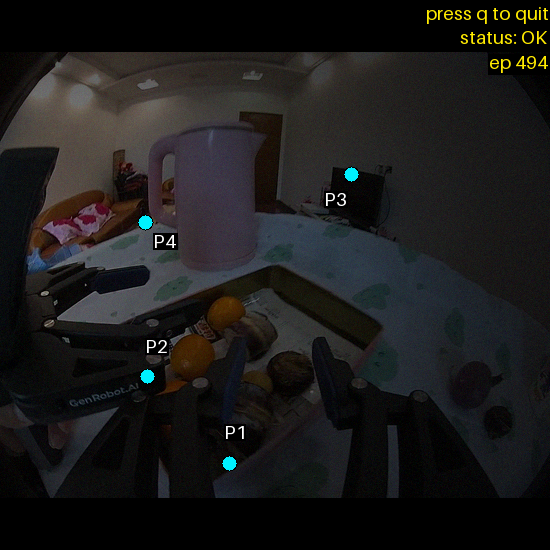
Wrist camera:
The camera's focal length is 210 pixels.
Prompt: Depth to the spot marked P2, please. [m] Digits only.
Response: 0.07

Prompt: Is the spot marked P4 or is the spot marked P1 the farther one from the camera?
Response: spot marked P4

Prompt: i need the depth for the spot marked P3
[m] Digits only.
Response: 1.65

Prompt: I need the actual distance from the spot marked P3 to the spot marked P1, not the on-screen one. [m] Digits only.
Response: 2.07

